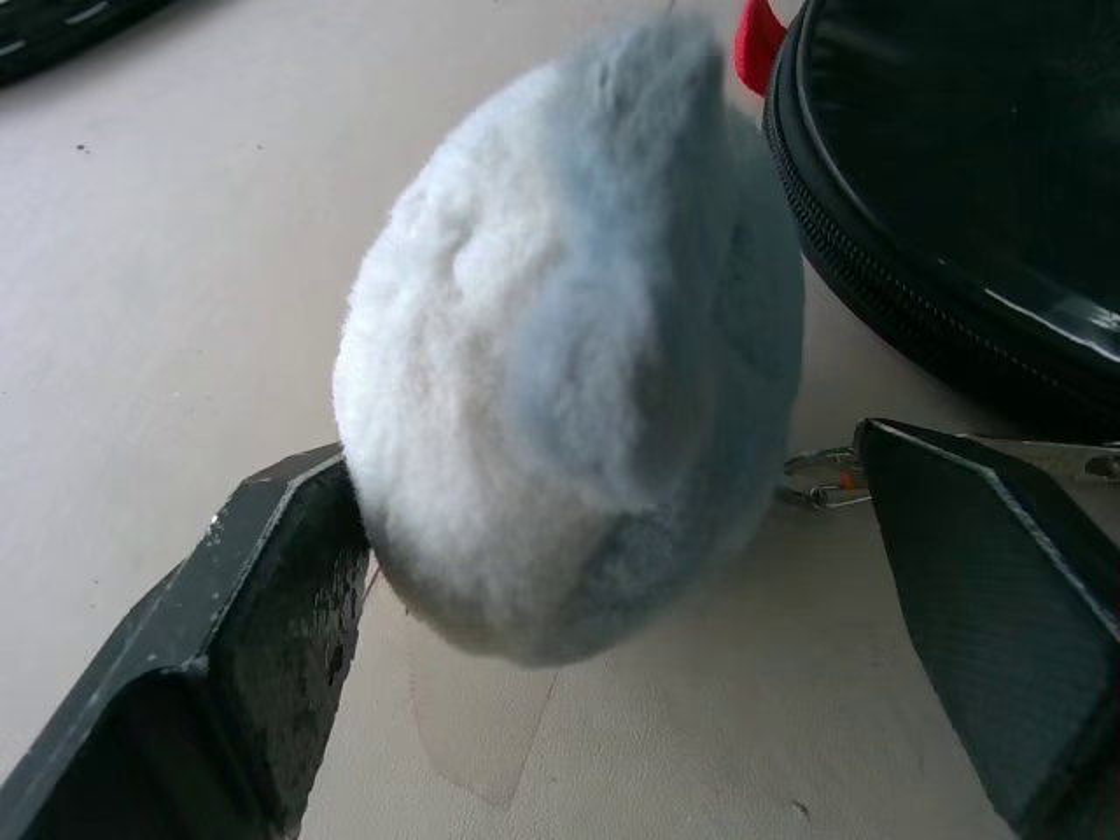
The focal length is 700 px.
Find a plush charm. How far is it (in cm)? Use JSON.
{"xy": [569, 366], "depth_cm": 5.8}
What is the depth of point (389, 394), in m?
0.068
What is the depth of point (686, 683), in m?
0.102
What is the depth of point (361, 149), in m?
0.175
